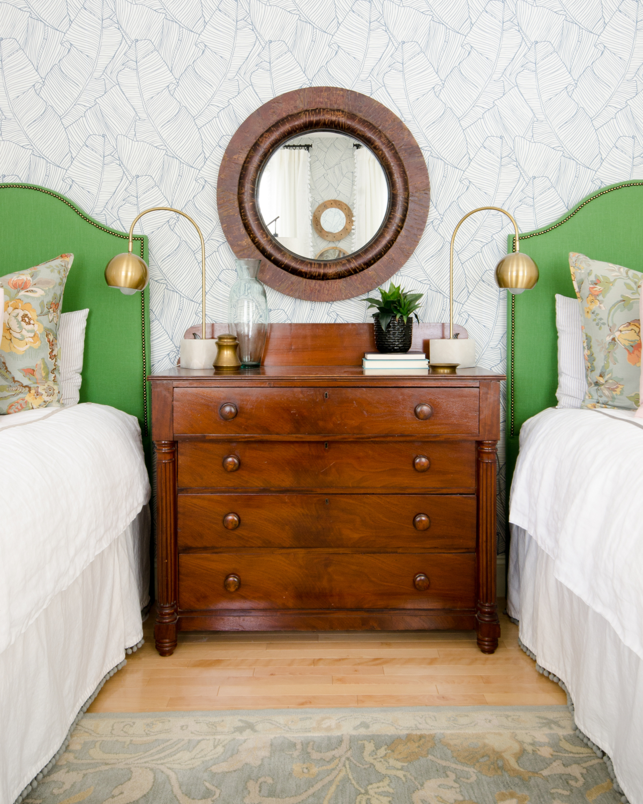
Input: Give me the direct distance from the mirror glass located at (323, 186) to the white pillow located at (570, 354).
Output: Straight line: 0.9 meters.
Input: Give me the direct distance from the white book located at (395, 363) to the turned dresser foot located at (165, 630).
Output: Straight line: 1.0 meters.
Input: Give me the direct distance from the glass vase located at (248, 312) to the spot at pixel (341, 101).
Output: Straight line: 0.7 meters.
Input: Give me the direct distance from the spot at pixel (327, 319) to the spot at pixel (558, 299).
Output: Straight line: 0.7 meters.
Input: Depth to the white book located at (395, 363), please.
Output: Its depth is about 2.2 meters.
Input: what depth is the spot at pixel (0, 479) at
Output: Around 1.6 meters.
